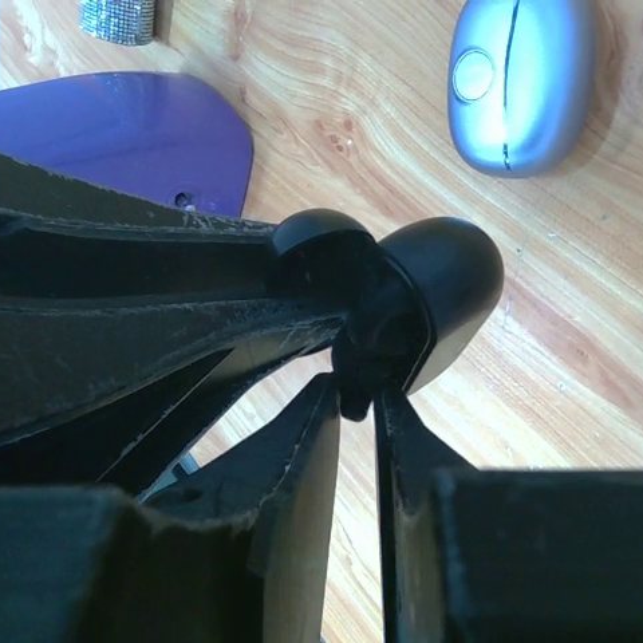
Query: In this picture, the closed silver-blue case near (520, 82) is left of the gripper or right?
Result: Right.
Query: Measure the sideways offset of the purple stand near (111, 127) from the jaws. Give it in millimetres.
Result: Left: 119 mm.
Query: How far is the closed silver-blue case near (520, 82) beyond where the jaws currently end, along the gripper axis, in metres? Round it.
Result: 0.09 m.
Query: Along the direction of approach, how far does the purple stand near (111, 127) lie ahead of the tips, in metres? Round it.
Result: 0.16 m.
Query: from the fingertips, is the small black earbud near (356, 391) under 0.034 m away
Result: Yes.
